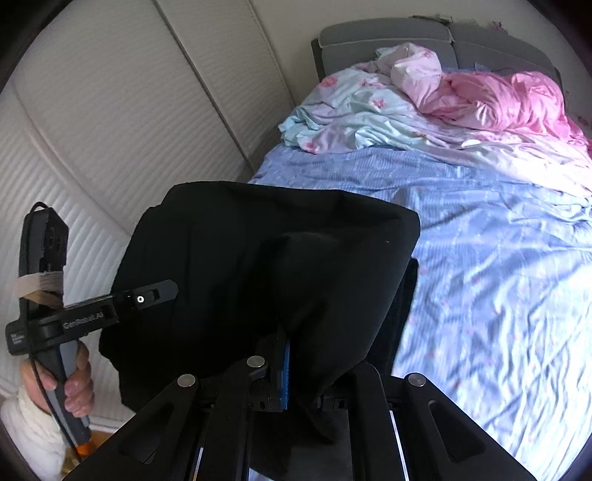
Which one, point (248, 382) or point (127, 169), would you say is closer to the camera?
point (248, 382)

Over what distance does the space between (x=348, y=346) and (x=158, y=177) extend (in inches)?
44.75

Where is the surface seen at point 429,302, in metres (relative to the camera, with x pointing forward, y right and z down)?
(0.318, 0.209, 0.078)

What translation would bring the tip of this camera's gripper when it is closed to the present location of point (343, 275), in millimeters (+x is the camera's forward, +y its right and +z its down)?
(-26, 19, -27)

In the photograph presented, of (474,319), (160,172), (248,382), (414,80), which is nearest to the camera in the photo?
(248,382)

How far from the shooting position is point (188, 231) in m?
0.185

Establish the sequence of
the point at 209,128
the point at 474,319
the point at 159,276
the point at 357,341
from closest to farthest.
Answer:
1. the point at 357,341
2. the point at 159,276
3. the point at 474,319
4. the point at 209,128

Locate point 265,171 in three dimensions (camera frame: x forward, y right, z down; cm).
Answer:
(68.3, -10.9, -26.0)

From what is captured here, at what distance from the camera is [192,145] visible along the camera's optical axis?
3.375ft

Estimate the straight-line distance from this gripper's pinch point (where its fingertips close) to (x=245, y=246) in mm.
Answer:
86

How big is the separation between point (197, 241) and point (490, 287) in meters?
0.422

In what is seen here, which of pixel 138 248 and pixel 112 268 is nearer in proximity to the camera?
pixel 138 248

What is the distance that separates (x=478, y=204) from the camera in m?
0.328

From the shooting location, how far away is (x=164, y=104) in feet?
2.596

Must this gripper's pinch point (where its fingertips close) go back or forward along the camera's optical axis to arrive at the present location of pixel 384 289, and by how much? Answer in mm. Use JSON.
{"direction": "back", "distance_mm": 29}

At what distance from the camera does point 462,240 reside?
1.118 feet

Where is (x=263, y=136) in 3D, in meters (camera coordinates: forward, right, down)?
(1.539, -0.274, -0.885)

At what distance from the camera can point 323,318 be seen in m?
0.091

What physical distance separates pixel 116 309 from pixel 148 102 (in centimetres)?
111.3

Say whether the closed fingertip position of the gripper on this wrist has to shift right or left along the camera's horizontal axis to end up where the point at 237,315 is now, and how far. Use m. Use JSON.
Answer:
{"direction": "left", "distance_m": 0.049}

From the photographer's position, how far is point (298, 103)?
1797 millimetres

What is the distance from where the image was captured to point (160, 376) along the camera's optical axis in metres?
0.154

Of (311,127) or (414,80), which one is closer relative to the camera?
(414,80)

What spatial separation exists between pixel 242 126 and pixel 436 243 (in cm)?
142.5

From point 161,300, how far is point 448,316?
0.376m

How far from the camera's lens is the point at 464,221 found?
0.329 metres

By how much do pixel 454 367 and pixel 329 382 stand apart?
12.06 inches
